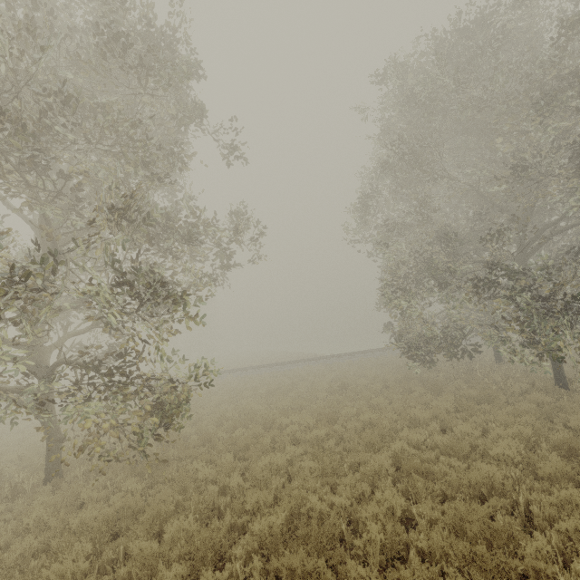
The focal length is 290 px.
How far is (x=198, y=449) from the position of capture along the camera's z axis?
405 inches

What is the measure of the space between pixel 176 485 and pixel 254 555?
3.25 metres

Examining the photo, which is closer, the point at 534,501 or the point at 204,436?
the point at 534,501

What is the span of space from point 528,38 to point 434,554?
1666 centimetres

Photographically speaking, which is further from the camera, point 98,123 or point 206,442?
point 206,442

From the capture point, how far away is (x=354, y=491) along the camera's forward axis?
247 inches

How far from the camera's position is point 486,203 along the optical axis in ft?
49.4

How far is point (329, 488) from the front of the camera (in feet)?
21.8

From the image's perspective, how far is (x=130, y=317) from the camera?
20.3ft

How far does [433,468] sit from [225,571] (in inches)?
193

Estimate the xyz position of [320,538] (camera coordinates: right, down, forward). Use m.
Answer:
(0.52, 4.24, 4.94)

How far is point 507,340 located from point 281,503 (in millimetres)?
9026

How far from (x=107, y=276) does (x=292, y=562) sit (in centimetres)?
672

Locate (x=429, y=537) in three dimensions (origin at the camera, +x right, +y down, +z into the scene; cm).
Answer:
(220, 392, 459)

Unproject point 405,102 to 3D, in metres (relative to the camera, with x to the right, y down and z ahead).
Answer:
(5.06, -8.19, 12.69)

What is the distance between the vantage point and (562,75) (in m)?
8.55

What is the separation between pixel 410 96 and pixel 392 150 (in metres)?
2.61

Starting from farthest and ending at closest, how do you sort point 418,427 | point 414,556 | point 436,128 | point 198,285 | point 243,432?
point 436,128
point 243,432
point 418,427
point 198,285
point 414,556

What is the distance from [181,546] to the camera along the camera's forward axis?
532 cm

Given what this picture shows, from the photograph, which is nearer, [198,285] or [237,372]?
[198,285]

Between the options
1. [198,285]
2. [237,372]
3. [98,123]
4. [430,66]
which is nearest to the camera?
[98,123]

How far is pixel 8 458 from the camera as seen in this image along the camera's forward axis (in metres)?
11.3
